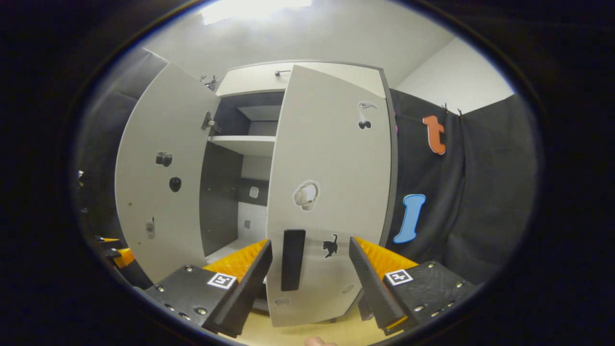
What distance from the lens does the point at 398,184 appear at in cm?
64.7

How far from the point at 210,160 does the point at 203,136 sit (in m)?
0.092

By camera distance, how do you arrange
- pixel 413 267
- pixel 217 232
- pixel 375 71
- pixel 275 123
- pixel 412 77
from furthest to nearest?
pixel 412 77, pixel 275 123, pixel 217 232, pixel 375 71, pixel 413 267

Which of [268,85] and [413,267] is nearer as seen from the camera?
[413,267]

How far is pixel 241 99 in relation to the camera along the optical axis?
0.389 m

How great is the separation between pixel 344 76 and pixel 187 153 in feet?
1.567

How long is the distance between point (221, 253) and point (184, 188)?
31.8cm

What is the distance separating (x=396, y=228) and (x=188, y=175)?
0.877 m

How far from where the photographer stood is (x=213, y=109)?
1.148 ft

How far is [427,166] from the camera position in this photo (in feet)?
2.092

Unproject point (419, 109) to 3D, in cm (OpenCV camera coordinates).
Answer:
(65.1, -44.3, 64.9)

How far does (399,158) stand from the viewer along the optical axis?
0.647 metres

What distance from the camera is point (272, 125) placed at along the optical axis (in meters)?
0.613

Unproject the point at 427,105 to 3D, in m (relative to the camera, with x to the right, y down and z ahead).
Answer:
(0.752, -0.506, 0.651)

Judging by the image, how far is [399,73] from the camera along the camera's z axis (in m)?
1.220

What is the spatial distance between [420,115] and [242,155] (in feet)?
3.191

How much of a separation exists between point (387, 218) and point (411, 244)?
2.054 ft

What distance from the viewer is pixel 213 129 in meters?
0.374

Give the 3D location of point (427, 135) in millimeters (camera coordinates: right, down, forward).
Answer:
(665, -258, 639)

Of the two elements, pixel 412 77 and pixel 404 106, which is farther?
pixel 412 77

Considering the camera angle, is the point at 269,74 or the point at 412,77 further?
the point at 412,77

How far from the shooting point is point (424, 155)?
638mm

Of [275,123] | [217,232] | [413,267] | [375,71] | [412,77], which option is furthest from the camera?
[412,77]
